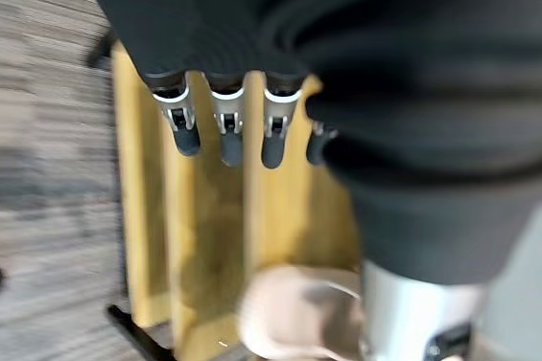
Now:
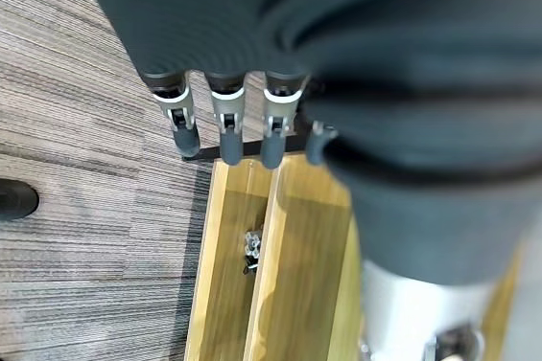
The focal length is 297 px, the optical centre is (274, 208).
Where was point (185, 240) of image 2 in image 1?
[110, 160]
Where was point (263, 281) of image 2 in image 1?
[176, 166]
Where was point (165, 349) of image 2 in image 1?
[113, 275]
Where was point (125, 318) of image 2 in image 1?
[58, 248]
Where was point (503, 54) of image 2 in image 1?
on the gripper
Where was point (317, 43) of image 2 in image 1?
on the gripper
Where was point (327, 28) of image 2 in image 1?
on the gripper
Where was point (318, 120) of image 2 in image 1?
on the gripper
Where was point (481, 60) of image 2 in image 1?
on the gripper
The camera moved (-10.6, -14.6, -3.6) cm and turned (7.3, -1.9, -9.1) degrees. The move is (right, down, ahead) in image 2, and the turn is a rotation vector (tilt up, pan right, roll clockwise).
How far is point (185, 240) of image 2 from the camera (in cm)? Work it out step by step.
Match in image 1: (110, 160)
Lens distortion: small
With the camera's turn undone = (110, 160) rotated by (-7.3, 1.9, 9.1) degrees = (132, 175)
Shift in y = 175 − 240 = -65 px
Pixels from centre = 175 − 208 = -33 px
Depth = (focal length × move down − pixels from centre × move ahead) ÷ shift = (297 × (-14.6) − (-33) × (-3.6)) ÷ (-65) = (-4336.2 − 118.8) ÷ (-65) = -4455 ÷ (-65) = 68.5 cm
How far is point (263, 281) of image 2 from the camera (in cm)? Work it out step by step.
Match in image 1: (176, 166)
Lens distortion: small
With the camera's turn undone = (176, 166) rotated by (-7.3, 1.9, 9.1) degrees = (193, 190)
Shift in y = 190 − 281 = -91 px
Pixels from centre = 190 − 208 = -18 px
Depth = (focal length × move down − pixels from centre × move ahead) ÷ shift = (297 × (-14.6) − (-18) × (-3.6)) ÷ (-91) = (-4336.2 − 64.8) ÷ (-91) = -4401 ÷ (-91) = 48.4 cm
